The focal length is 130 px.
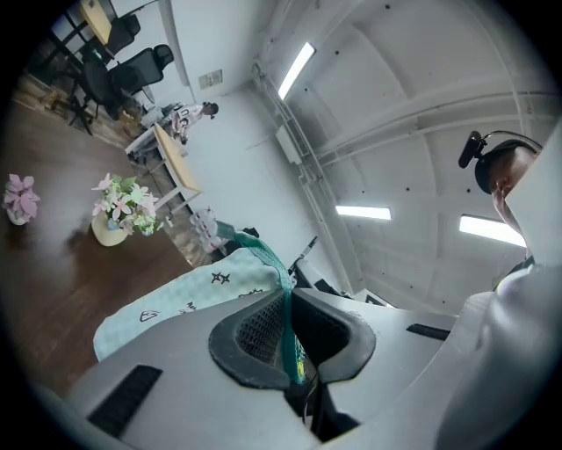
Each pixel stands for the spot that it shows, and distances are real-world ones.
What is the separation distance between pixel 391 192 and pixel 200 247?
13.501 feet

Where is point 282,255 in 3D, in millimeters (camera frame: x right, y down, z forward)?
(-95, 934, 3888)

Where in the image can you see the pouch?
(287, 338)

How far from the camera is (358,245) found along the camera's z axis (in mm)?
4318

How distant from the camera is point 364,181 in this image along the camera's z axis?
2714 mm

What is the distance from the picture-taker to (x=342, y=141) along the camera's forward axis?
2.292 metres

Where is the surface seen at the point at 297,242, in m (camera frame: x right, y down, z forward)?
(0.357, 0.554, 4.006)

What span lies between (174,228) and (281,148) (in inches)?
128.38

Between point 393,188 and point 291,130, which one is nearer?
point 393,188

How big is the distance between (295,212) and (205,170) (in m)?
2.684

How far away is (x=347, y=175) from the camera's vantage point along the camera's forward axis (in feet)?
9.967

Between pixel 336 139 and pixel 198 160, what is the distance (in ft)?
10.709

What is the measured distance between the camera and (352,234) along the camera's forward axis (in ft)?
14.079

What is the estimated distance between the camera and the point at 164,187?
2.164 meters

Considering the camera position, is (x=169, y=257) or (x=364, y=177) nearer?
(x=169, y=257)

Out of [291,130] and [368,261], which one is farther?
[368,261]

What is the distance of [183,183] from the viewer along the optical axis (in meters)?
1.276

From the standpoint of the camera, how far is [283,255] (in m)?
3.895
